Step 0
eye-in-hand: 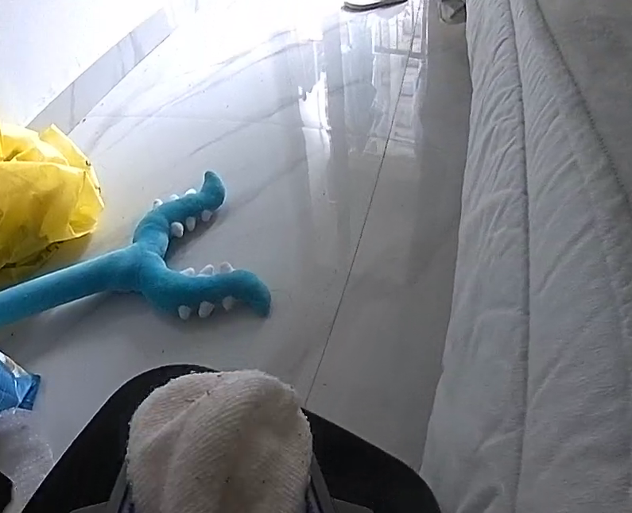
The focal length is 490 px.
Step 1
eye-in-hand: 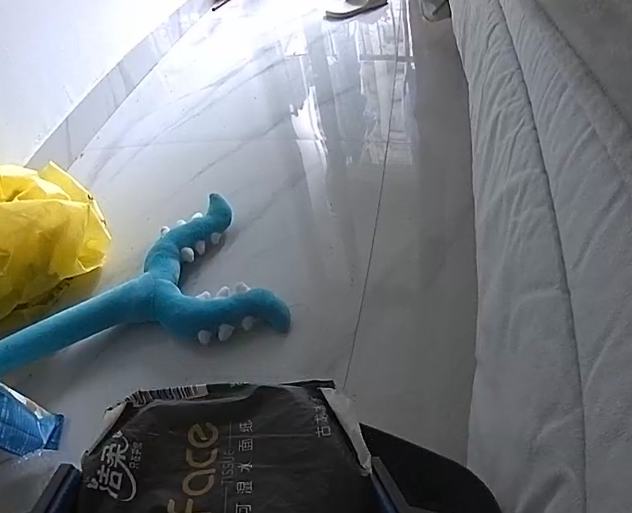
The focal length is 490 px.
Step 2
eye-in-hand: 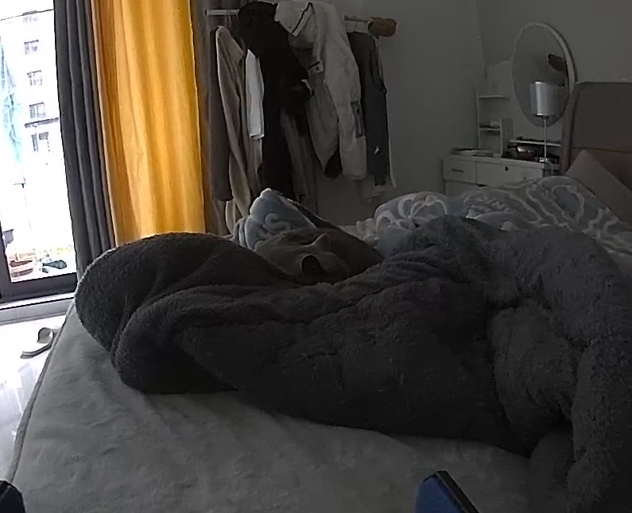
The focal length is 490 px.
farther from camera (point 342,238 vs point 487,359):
Point 342,238.
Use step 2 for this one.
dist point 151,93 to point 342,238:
1.58 m.
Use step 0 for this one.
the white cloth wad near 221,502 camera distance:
0.09 m.
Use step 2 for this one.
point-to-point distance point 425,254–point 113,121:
1.78 m.
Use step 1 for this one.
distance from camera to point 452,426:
0.53 m.
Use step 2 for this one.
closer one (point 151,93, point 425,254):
Point 425,254.
